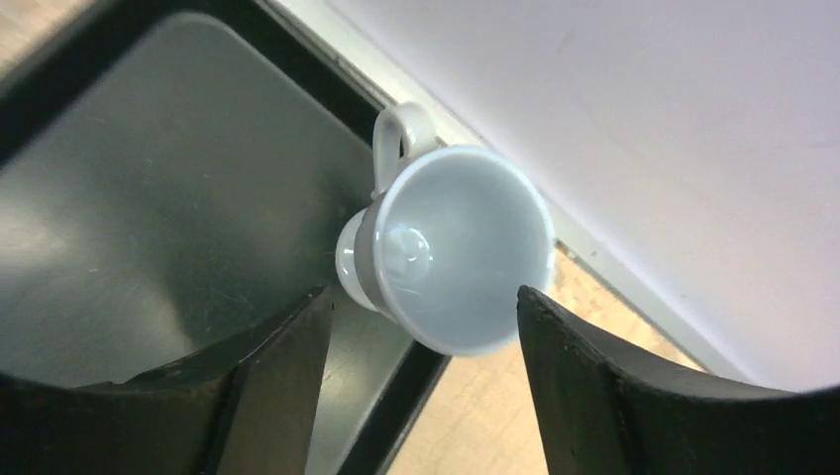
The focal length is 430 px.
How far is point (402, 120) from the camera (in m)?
0.177
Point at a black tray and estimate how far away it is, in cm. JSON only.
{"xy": [148, 198], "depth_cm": 20.7}
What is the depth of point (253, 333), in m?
0.100
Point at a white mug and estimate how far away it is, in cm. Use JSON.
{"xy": [451, 247], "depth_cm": 22.3}
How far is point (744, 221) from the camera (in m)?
0.251
